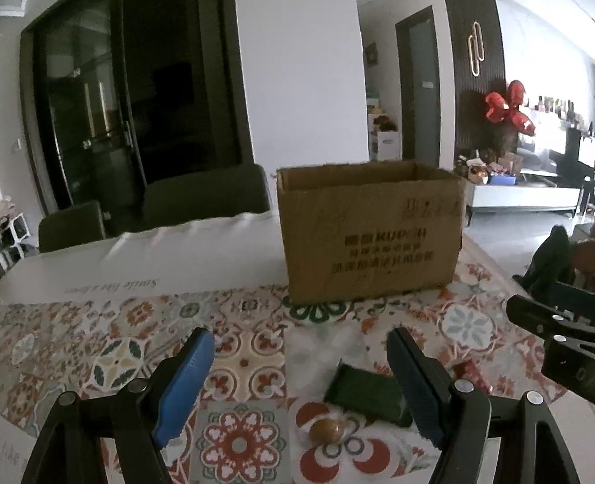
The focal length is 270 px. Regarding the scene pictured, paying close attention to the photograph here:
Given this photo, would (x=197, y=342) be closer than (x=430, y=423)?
No

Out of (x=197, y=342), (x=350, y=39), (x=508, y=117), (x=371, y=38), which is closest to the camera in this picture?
(x=197, y=342)

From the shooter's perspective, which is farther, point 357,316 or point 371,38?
point 371,38

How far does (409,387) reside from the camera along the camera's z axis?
8.4 centimetres

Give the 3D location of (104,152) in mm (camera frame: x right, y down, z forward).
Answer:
(-1178, -572, 1304)

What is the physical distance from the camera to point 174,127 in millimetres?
1368

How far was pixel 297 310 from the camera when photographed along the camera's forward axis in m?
0.344

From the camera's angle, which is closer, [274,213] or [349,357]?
[349,357]

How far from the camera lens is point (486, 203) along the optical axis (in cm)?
190.0

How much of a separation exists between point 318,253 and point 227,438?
0.713 feet

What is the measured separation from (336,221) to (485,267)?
0.948ft

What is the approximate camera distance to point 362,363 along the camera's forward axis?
26.1cm

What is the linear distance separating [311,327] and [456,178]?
26.5cm

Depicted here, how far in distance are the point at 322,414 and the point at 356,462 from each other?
59 millimetres

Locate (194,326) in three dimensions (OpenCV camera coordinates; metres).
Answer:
(-0.137, 0.110, 0.332)

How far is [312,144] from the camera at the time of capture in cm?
131.9

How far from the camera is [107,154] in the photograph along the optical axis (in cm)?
131.4

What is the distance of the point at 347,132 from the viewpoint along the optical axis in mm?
1302

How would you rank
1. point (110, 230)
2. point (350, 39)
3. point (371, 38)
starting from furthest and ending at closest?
point (371, 38) > point (110, 230) > point (350, 39)

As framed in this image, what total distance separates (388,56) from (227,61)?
287.4cm

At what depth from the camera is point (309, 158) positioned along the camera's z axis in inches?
53.31

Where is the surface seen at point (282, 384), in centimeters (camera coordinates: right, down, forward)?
(-1.5, 14.3, 24.8)

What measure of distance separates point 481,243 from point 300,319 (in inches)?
80.20
